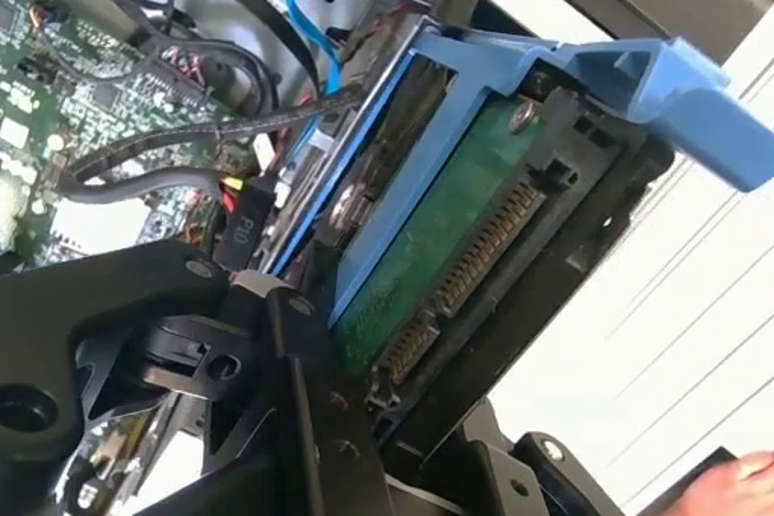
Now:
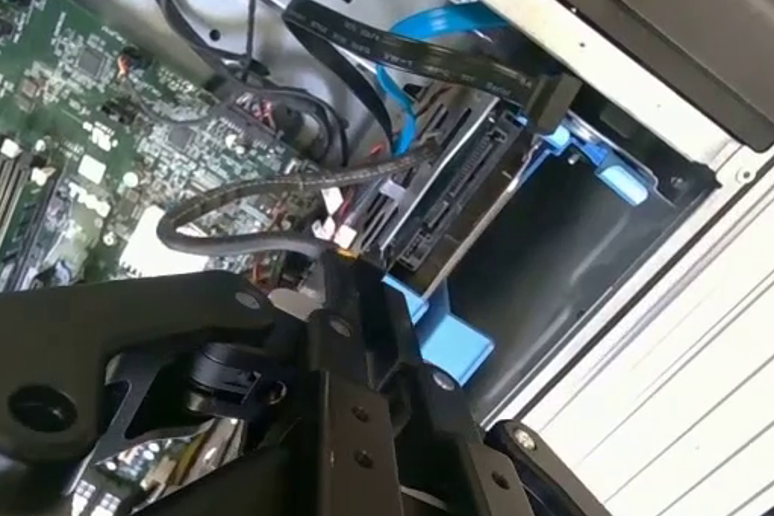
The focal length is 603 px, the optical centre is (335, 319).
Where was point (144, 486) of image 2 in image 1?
[94, 461]
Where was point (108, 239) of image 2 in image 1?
[37, 208]
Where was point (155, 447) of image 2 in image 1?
[105, 422]
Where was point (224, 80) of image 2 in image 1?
[149, 36]
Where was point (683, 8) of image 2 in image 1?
out of view
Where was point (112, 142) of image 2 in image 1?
[34, 104]
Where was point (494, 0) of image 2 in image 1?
out of view
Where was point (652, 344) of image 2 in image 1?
[595, 295]
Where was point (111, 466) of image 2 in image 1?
hidden
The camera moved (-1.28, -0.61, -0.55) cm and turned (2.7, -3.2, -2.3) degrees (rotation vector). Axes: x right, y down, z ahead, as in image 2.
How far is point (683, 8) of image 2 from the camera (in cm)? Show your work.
Match in image 1: out of view, so can't triangulate
Depth by eye: about 15.5 cm
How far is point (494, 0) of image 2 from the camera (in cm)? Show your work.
Match in image 1: out of view, so can't triangulate
Depth by eye: about 15.8 cm
